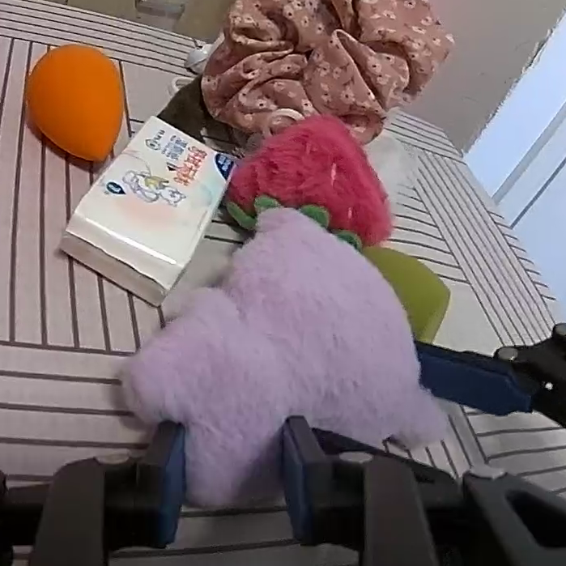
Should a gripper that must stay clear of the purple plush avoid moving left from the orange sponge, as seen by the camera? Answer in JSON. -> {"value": "no"}
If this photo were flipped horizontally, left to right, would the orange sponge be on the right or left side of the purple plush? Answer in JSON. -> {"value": "right"}
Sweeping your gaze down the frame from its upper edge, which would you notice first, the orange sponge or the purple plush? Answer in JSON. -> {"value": "the orange sponge"}
